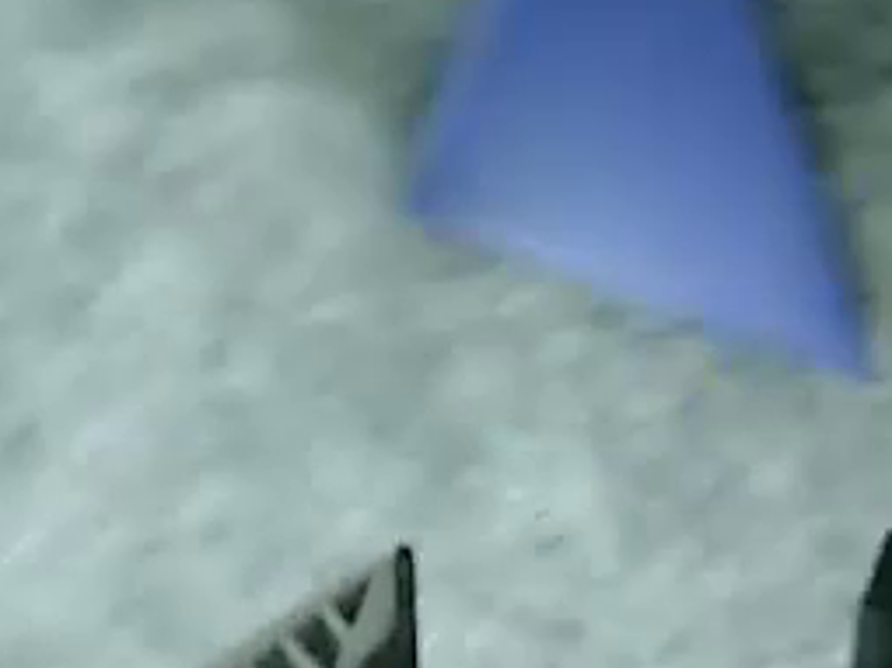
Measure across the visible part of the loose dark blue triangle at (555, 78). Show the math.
Physical size ≈ 3.0 cm
Edges: (427, 122), (755, 11)
Size in pixels = √((755 − 427)² + (122 − 11)²) = 346 px
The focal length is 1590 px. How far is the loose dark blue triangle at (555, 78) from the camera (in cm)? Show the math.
Depth = focal length × physical size / size in pixels = 1590 × 3.0 / 346 = 13.8 cm
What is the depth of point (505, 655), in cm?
17.1
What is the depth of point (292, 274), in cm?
14.5
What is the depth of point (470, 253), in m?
0.145
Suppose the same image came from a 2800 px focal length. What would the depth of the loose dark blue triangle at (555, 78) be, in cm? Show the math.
Depth = focal length × physical size / size in pixels = 2800 × 3.0 / 346 = 24.3 cm
